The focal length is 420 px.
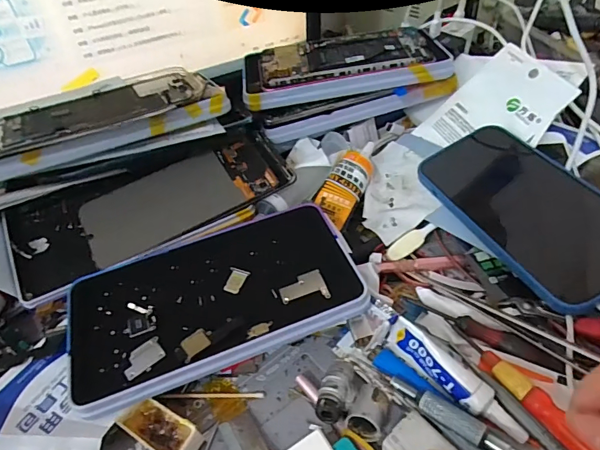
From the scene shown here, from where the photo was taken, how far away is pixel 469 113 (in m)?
0.375

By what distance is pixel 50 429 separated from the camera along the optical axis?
236mm

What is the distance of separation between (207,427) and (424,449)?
0.408 ft

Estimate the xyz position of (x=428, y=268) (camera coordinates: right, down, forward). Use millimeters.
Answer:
(97, 33, 315)

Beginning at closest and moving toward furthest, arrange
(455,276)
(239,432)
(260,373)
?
(239,432), (260,373), (455,276)

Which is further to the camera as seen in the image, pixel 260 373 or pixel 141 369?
pixel 260 373

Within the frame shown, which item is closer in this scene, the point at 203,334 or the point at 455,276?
the point at 203,334

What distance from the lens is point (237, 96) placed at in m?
0.381

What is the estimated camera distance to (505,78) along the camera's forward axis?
0.363 m

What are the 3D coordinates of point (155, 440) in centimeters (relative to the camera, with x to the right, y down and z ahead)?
(-8.3, 12.3, 23.7)

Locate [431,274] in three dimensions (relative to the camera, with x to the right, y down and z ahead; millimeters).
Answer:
(100, 37, 317)

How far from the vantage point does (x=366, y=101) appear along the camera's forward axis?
0.382 meters

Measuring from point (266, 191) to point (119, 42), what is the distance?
188mm

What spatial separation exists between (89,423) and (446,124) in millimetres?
358

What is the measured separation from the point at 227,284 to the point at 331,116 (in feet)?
0.628

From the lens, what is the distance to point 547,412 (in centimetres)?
22.3

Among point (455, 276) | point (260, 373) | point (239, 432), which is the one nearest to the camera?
point (239, 432)

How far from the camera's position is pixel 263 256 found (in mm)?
302

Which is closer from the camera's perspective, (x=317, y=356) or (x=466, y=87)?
(x=317, y=356)

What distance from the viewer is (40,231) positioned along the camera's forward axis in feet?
1.083

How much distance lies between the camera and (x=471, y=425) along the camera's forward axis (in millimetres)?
220

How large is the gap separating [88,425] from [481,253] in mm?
278

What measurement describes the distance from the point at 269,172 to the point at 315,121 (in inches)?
3.08
